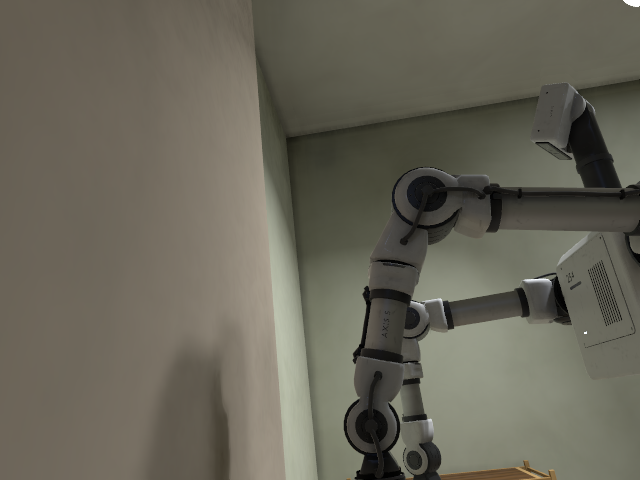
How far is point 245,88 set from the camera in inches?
35.67

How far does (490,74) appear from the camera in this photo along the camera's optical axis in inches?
84.29

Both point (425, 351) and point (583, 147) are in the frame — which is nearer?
point (583, 147)

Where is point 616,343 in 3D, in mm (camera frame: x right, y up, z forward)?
(507, -177, 791)

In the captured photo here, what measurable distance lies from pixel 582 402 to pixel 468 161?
1.161 metres

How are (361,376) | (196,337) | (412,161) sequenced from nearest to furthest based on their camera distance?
(196,337) < (361,376) < (412,161)

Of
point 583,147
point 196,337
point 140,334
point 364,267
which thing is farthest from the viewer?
point 364,267

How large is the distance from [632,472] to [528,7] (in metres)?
1.818

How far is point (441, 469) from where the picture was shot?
183.5 cm

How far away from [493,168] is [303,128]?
3.160 feet

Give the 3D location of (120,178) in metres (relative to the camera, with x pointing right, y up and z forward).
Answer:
(-0.156, 0.048, 0.363)

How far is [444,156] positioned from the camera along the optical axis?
7.524ft

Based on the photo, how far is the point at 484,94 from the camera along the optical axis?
7.475ft

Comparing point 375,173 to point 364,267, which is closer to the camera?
point 364,267

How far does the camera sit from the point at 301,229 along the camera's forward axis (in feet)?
7.417

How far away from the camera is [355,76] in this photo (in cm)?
205.5

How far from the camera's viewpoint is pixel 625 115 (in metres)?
2.242

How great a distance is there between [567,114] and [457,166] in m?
1.340

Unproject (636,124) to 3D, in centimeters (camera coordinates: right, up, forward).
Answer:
(151.7, 55.4, 221.9)

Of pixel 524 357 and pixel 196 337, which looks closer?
pixel 196 337

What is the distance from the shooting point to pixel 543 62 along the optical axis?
2.102 metres

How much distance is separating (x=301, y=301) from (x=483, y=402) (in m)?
0.881

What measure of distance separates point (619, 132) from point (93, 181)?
2.518 metres
